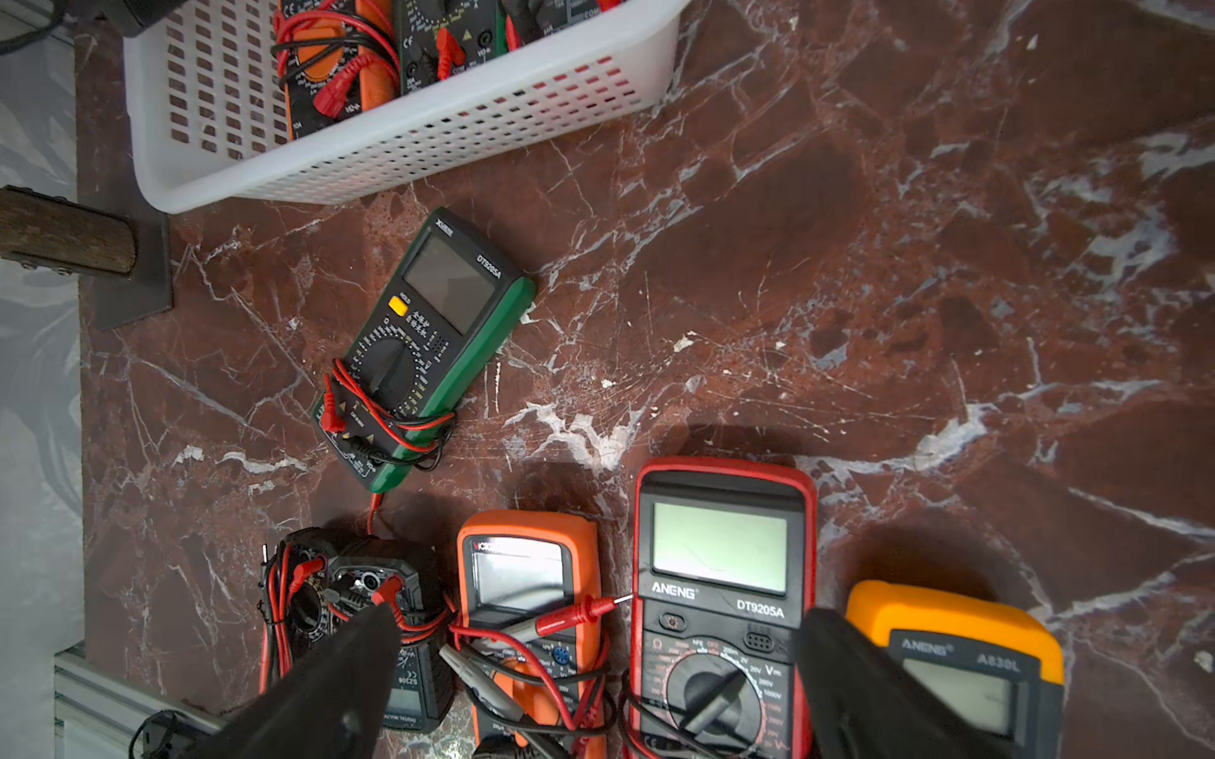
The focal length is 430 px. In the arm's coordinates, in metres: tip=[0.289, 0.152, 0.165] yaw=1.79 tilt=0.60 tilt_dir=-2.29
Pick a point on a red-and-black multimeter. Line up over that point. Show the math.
Red-and-black multimeter: pixel (723, 530)
Going straight down, the gripper lands at: (689, 494)
Error right in the picture ≈ 0.016 m
Error up in the picture ≈ -0.016 m
Picture right, in the arm's axes = (cos(yaw), sin(yaw)) = (cos(1.79), sin(1.79)) = (-0.217, 0.976)
Picture up, in the arm's axes = (-sin(yaw), cos(yaw)) = (-0.976, -0.217)
Move = error right · picture right + error up · picture up = 0.016 · (-0.217, 0.976) + (-0.016) · (-0.976, -0.217) = (0.012, 0.019) m
Target = tip + move = (0.289, 0.152) + (0.012, 0.019) = (0.301, 0.171) m
Length of the move = √(0.012² + 0.019²) = 0.022 m
Lined up before the move (within 0.02 m)? 0.022 ≥ 0.02, so no
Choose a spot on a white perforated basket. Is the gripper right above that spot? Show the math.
White perforated basket: pixel (204, 98)
Going straight down, the gripper lands at: (689, 494)
Error right in the picture ≈ -0.314 m
Error up in the picture ≈ 0.228 m
Picture right, in the arm's axes = (cos(yaw), sin(yaw)) = (cos(1.79), sin(1.79)) = (-0.217, 0.976)
Picture up, in the arm's axes = (-sin(yaw), cos(yaw)) = (-0.976, -0.217)
Move = error right · picture right + error up · picture up = -0.314 · (-0.217, 0.976) + 0.228 · (-0.976, -0.217) = (-0.154, -0.356) m
Target = tip + move = (0.289, 0.152) + (-0.154, -0.356) = (0.135, -0.204) m
Length of the move = √((-0.154)² + (-0.356)²) = 0.388 m
Lined up (within 0.02 m)? 0.388 ≥ 0.02, so no
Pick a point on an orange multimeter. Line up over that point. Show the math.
Orange multimeter: pixel (529, 555)
Going straight down, the gripper lands at: (689, 494)
Error right in the picture ≈ -0.085 m
Error up in the picture ≈ -0.036 m
Picture right, in the arm's axes = (cos(yaw), sin(yaw)) = (cos(1.79), sin(1.79)) = (-0.217, 0.976)
Picture up, in the arm's axes = (-sin(yaw), cos(yaw)) = (-0.976, -0.217)
Move = error right · picture right + error up · picture up = -0.085 · (-0.217, 0.976) + (-0.036) · (-0.976, -0.217) = (0.054, -0.075) m
Target = tip + move = (0.289, 0.152) + (0.054, -0.075) = (0.343, 0.077) m
Length of the move = √(0.054² + (-0.075)²) = 0.092 m
Lined up before the move (within 0.02 m)? 0.092 ≥ 0.02, so no
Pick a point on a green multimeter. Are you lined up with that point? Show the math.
Green multimeter: pixel (457, 296)
Going straight down, the gripper lands at: (689, 494)
Error right in the picture ≈ -0.146 m
Error up in the picture ≈ 0.102 m
Picture right, in the arm's axes = (cos(yaw), sin(yaw)) = (cos(1.79), sin(1.79)) = (-0.217, 0.976)
Picture up, in the arm's axes = (-sin(yaw), cos(yaw)) = (-0.976, -0.217)
Move = error right · picture right + error up · picture up = -0.146 · (-0.217, 0.976) + 0.102 · (-0.976, -0.217) = (-0.068, -0.165) m
Target = tip + move = (0.289, 0.152) + (-0.068, -0.165) = (0.221, -0.013) m
Length of the move = √((-0.068)² + (-0.165)²) = 0.178 m
Lined up (within 0.02 m)? 0.178 ≥ 0.02, so no
